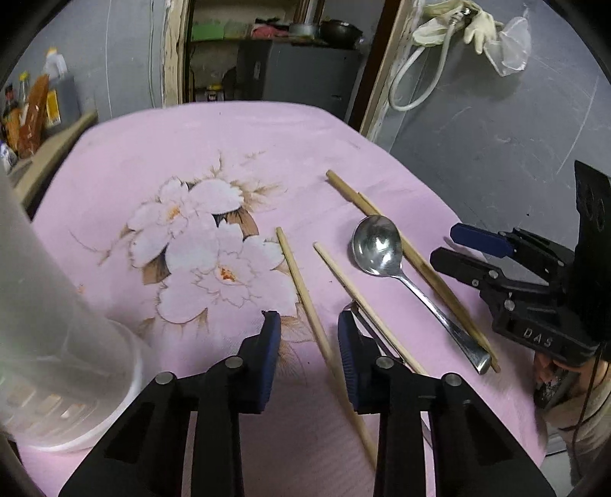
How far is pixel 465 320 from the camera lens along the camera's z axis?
5.80 inches

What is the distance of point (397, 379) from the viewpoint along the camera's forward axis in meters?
0.068

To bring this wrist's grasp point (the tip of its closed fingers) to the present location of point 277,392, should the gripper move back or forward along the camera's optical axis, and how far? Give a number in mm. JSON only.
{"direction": "back", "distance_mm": 25}

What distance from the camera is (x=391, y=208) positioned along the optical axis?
21.1 centimetres

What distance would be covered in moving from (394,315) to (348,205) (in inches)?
4.17

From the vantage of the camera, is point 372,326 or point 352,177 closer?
point 372,326

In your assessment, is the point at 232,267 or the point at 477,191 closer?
the point at 232,267

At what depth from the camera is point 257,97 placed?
894 millimetres

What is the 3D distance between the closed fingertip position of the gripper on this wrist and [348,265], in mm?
56

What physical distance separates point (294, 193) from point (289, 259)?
7.3cm

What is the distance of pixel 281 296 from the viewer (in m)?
0.142

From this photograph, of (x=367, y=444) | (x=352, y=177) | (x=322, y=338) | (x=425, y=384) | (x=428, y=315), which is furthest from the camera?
(x=352, y=177)

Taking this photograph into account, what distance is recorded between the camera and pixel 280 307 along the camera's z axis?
137mm

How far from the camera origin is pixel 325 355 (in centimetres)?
12.5

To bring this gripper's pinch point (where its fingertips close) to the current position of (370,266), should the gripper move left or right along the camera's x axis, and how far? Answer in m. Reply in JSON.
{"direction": "right", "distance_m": 0.045}

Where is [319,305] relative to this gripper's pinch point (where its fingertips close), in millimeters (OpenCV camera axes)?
(8, -5, 14)

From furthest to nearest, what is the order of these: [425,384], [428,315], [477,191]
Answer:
[477,191]
[428,315]
[425,384]

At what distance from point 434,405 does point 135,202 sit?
0.242 meters

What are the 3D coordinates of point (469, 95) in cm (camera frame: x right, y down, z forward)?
(52.5, -52.3, 47.7)

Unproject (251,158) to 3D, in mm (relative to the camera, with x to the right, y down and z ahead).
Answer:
(-58, -106, 229)

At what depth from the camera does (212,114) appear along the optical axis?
281 millimetres

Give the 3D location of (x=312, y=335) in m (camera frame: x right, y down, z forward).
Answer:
(0.004, 0.044, 0.131)

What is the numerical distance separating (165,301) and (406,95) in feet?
3.224

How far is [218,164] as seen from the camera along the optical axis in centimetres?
21.0

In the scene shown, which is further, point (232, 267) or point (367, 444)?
point (232, 267)

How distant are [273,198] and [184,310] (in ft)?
0.394

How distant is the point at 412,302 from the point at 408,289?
0.036 feet
